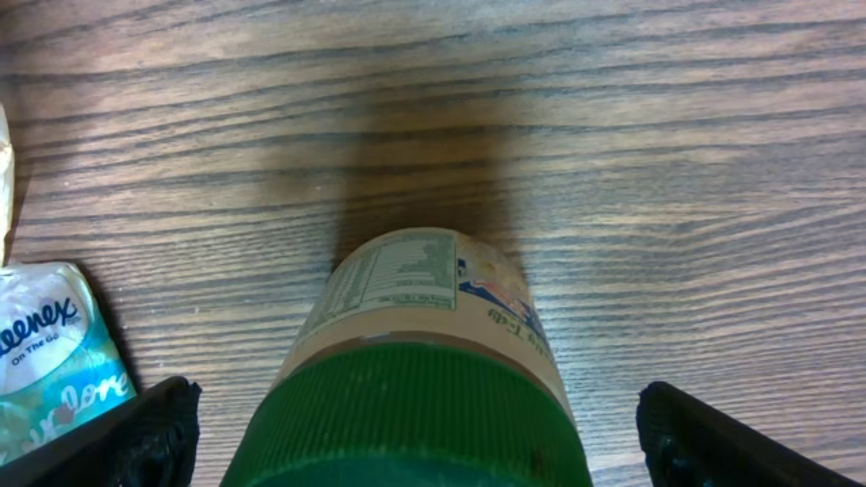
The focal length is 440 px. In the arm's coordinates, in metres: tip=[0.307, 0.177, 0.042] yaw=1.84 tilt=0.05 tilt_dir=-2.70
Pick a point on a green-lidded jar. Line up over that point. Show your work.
Green-lidded jar: pixel (416, 399)
Where the gripper would land: (430, 292)
Error right in the image ≈ -0.001 m
Error up in the image ≈ 0.022 m, after correcting for the viewing angle (in raw pixels, the point is below the landing spot)
Image right, in the arm's axes = (cos(yaw), sin(yaw)) = (cos(1.84), sin(1.84)) = (-0.266, 0.964)
Image up, in the arm's axes = (-sin(yaw), cos(yaw)) = (-0.964, -0.266)
Move = error right × image right + error up × image up = -0.001 × (-0.266, 0.964) + 0.022 × (-0.964, -0.266) = (-0.021, -0.007) m
Goal = tip + move = (0.307, 0.177) + (-0.021, -0.007) = (0.286, 0.170) m
Length of the move = √((-0.021)² + (-0.007)²) = 0.022 m
Lined up before the move (within 0.02 m)? 0.022 ≥ 0.02, so no
